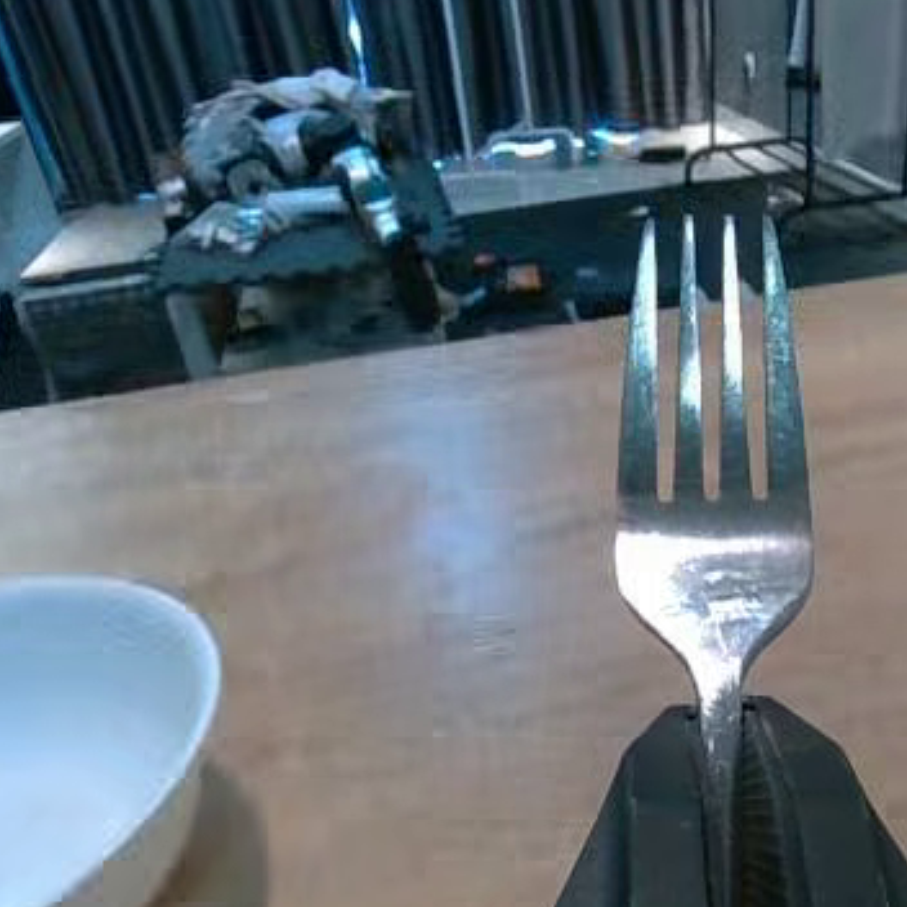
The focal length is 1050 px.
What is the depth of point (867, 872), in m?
0.077
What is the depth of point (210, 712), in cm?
24.2
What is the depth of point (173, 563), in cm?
38.7
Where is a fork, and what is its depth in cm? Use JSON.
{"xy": [715, 568], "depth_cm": 12.6}
